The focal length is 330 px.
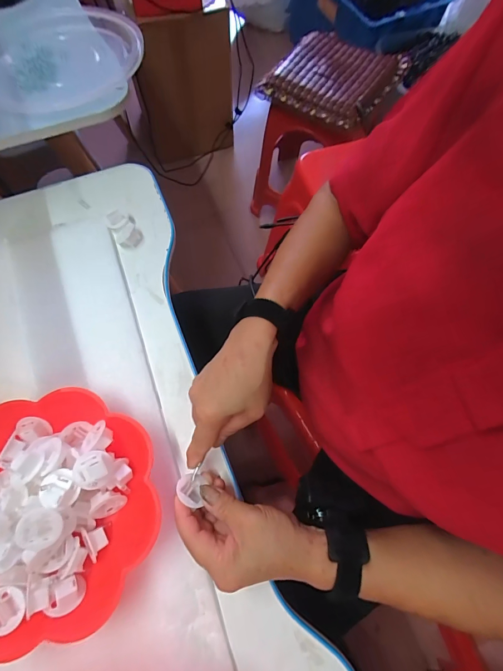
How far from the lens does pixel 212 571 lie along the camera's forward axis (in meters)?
0.266

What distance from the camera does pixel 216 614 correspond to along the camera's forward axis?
0.992 ft

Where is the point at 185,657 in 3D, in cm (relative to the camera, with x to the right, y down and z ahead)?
(-5.8, 28.1, 28.6)

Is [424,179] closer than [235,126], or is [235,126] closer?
[424,179]

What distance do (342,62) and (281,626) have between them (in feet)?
3.913

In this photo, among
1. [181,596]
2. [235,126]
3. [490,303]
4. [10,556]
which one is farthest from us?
[235,126]

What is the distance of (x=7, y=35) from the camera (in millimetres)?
482

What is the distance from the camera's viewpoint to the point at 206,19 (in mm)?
1056

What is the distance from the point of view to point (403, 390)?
21.8 centimetres

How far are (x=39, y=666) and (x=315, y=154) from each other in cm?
90.2

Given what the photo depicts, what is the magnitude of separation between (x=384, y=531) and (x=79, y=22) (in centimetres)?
78.3

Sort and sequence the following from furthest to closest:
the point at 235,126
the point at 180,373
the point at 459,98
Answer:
the point at 235,126, the point at 180,373, the point at 459,98

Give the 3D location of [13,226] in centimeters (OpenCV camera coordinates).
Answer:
(-31.6, -14.4, 43.5)

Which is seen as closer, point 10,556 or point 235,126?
point 10,556

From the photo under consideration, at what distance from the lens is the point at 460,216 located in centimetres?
18.9

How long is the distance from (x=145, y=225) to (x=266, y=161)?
30.62 inches

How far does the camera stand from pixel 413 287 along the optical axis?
0.211 metres

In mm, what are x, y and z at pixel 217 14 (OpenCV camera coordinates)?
(-111, -1037, 1060)

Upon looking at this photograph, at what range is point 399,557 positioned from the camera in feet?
0.905

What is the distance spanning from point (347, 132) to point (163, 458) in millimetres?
922

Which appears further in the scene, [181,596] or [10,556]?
[181,596]

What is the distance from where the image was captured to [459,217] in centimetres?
19.0

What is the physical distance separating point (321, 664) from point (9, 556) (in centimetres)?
28.2
